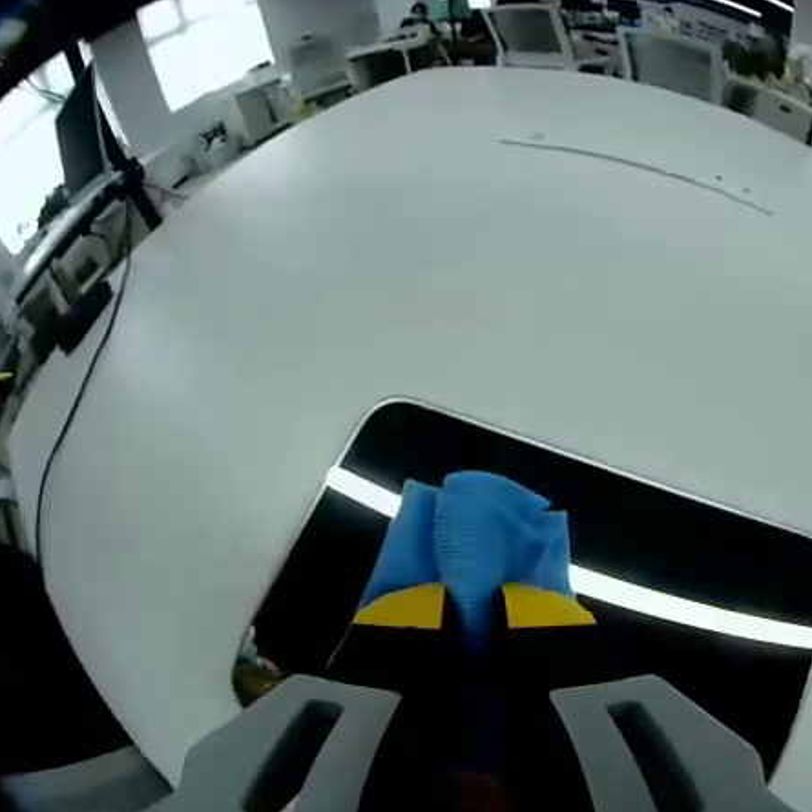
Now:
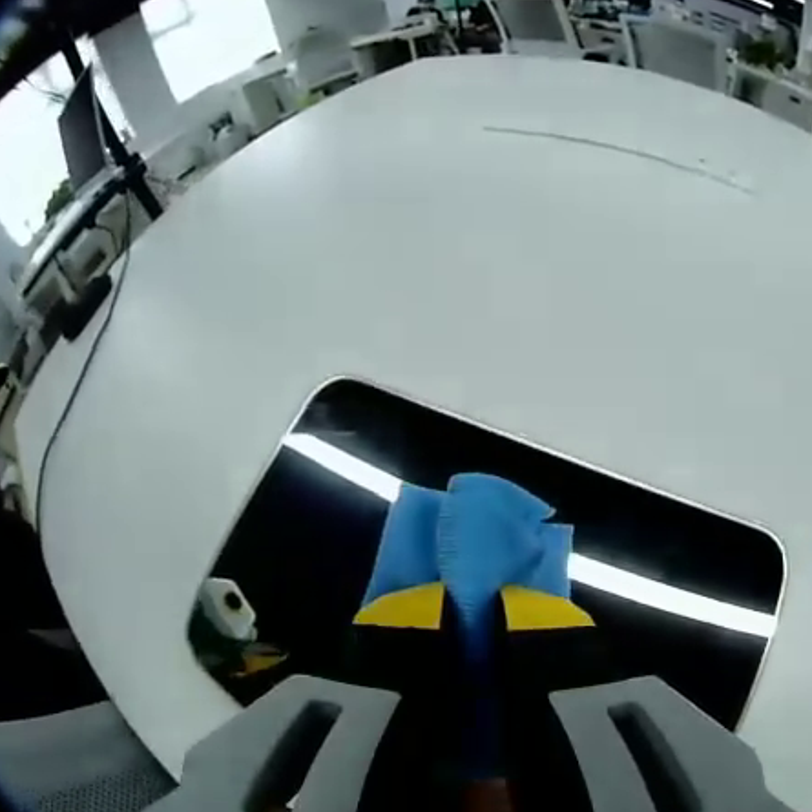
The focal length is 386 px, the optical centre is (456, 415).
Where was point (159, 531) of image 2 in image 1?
[174, 554]
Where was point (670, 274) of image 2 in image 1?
[686, 287]
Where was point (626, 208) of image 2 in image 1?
[639, 222]
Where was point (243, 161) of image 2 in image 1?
[247, 170]
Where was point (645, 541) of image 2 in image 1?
[683, 544]
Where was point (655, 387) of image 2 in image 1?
[682, 398]
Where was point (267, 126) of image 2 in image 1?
[263, 137]
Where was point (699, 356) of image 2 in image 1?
[719, 367]
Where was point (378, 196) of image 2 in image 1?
[391, 206]
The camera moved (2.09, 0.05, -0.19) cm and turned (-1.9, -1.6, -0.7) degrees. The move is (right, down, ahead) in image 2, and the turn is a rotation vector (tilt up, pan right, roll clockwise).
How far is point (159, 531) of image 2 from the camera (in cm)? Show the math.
Same point in image 1: (174, 554)
Lens distortion: too large to triangulate
Depth: about 15.8 cm
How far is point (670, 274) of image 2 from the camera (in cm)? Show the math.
Same point in image 1: (686, 287)
Lens distortion: too large to triangulate
Depth: about 19.4 cm
